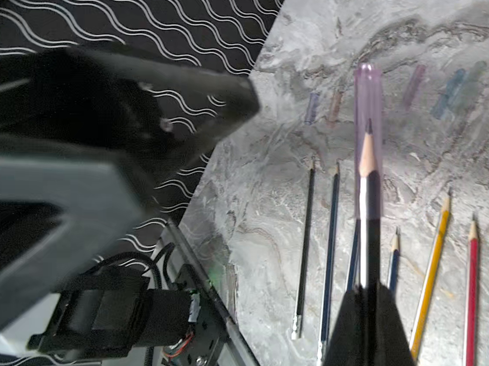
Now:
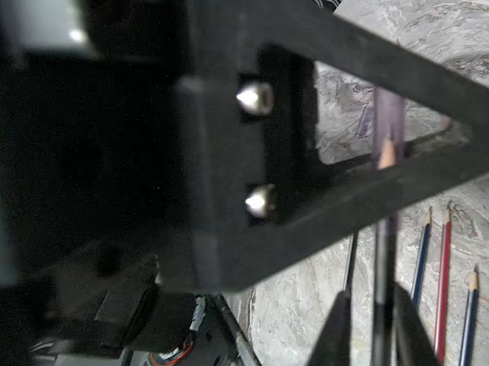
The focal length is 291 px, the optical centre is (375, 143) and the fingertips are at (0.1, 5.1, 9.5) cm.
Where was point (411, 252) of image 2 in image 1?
[350, 225]
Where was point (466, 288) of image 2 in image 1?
[391, 249]
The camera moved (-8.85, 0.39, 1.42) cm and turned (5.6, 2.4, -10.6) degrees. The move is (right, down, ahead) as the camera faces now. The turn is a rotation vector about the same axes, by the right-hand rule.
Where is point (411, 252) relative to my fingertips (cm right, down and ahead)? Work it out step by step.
Match in image 1: (350, 225)
Lens distortion: small
Without the rotation = (350, 225) rotated by (-5.6, -2.4, 10.6) degrees = (319, 250)
Parallax in x = 319 − 411 = -92 px
Pixels from centre = 319 − 375 = -56 px
Depth = (focal length × move right − pixels from centre × move ahead) ÷ parallax = (291 × (-8.85) − (-56) × 1.42) ÷ (-92) = (-2575.35 − (-79.52)) ÷ (-92) = -2495.83 ÷ (-92) = 27.1 cm
Right of the camera ≈ 3.3 cm
Down from the camera ≈ 9.6 cm
Offset = (right, down, depth) − fingertips = (3.3, 9.6, 27.1) − (0.1, 5.1, 9.5) = (3.2, 4.5, 17.6) cm
Would the fingertips close on that exact spot? no
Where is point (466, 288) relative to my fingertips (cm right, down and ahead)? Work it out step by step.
Match in image 1: (391, 249)
Lens distortion: small
Without the rotation = (391, 249) rotated by (-5.6, -2.4, 10.6) degrees = (356, 282)
Parallax in x = 356 − 466 = -110 px
Pixels from centre = 356 − 375 = -19 px
Depth = (focal length × move right − pixels from centre × move ahead) ÷ parallax = (291 × (-8.85) − (-19) × 1.42) ÷ (-110) = (-2575.35 − (-26.98)) ÷ (-110) = -2548.37 ÷ (-110) = 23.2 cm
Right of the camera ≈ 7.3 cm
Down from the camera ≈ 10.9 cm
Offset = (right, down, depth) − fingertips = (7.3, 10.9, 23.2) − (0.1, 5.1, 9.5) = (7.2, 5.8, 13.7) cm
Would the fingertips close on that exact spot? no
